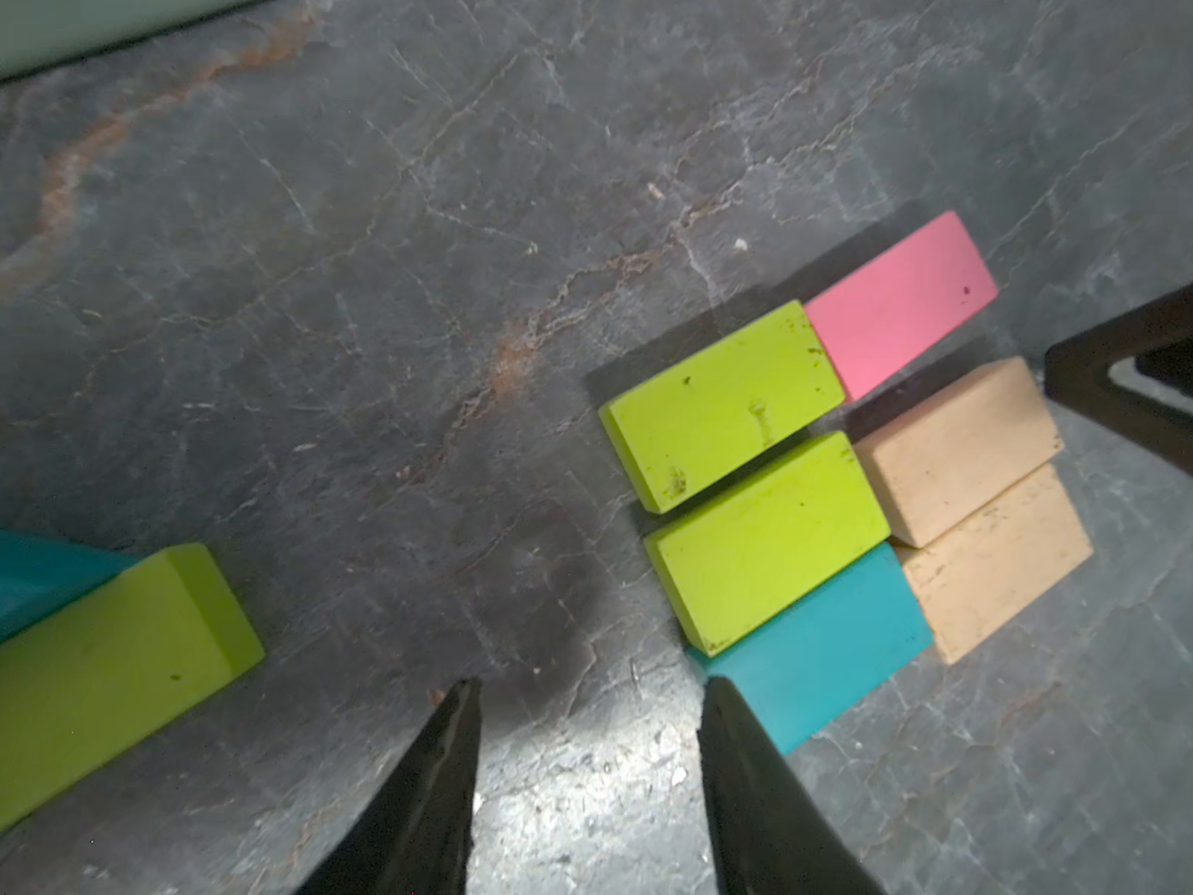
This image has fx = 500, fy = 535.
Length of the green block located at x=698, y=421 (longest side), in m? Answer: 0.063
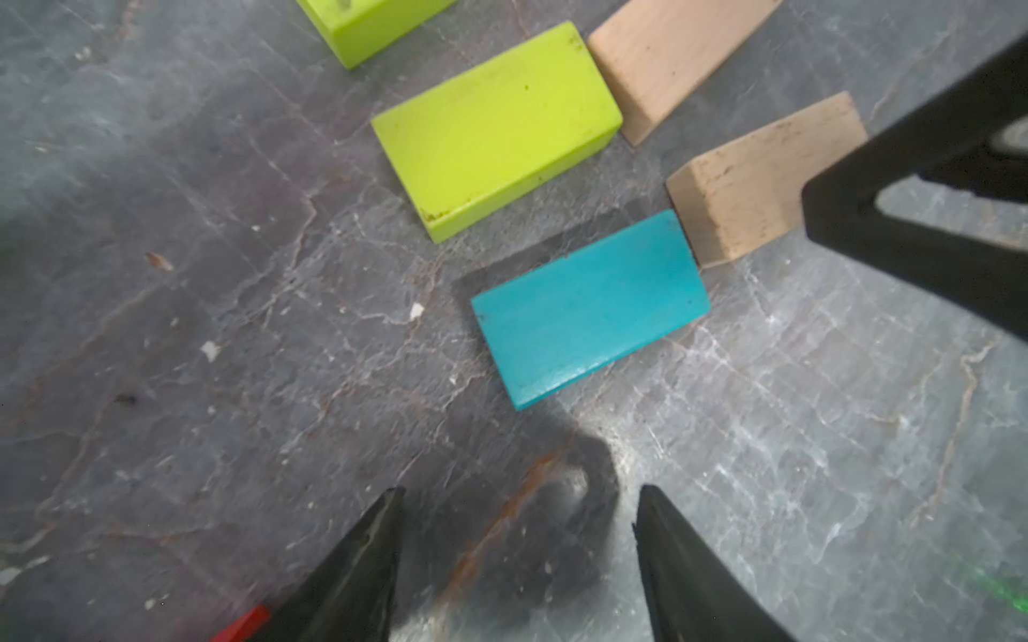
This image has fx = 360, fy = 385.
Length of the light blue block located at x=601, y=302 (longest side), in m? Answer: 0.061
